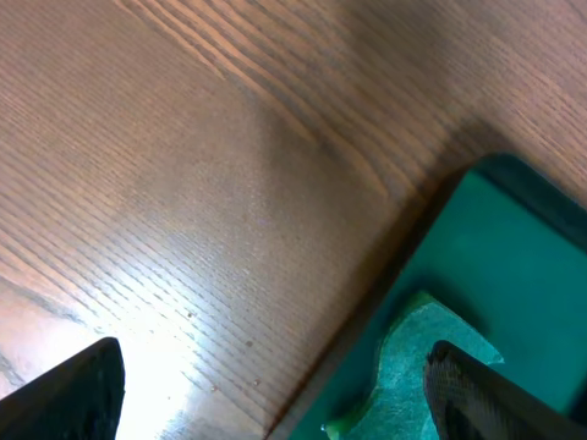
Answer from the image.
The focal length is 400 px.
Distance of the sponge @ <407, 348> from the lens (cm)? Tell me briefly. The sponge @ <407, 348> is at a depth of 25.5 centimetres.
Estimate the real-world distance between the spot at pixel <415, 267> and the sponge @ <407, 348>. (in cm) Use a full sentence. Between the spot at pixel <415, 267> and the sponge @ <407, 348>, the distance is 5.6 centimetres.
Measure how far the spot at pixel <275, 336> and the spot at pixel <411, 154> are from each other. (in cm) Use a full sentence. The spot at pixel <275, 336> and the spot at pixel <411, 154> sit about 15.8 centimetres from each other.
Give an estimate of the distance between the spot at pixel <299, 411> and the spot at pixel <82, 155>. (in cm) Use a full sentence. In the real scene, the spot at pixel <299, 411> and the spot at pixel <82, 155> are separated by 22.6 centimetres, point to point.
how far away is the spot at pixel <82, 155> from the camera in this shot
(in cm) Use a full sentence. The depth at the spot at pixel <82, 155> is 25.4 centimetres.
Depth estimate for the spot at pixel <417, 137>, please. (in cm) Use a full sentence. The distance between the camera and the spot at pixel <417, 137> comes out to 28.2 centimetres.
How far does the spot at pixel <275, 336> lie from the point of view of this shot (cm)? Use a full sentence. Measured from the camera, the spot at pixel <275, 336> is 27.3 centimetres away.
